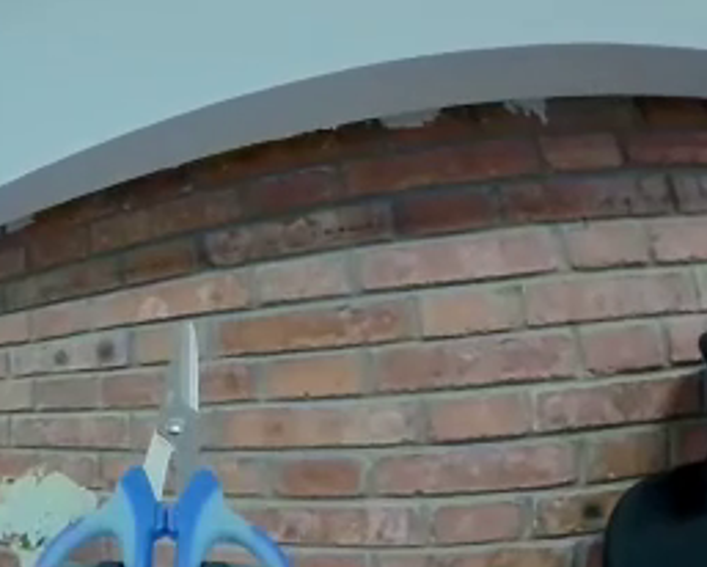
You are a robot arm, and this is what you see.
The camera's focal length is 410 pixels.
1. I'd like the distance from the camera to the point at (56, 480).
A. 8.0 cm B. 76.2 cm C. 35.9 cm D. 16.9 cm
C.
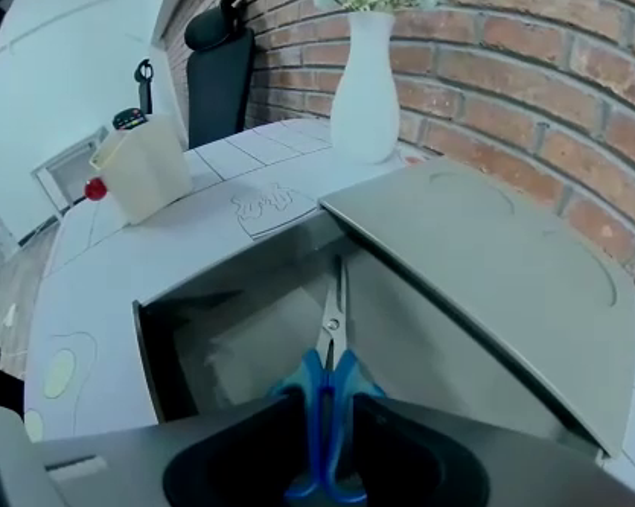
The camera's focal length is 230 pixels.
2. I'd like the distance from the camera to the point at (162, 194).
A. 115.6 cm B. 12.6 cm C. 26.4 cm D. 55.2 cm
C.
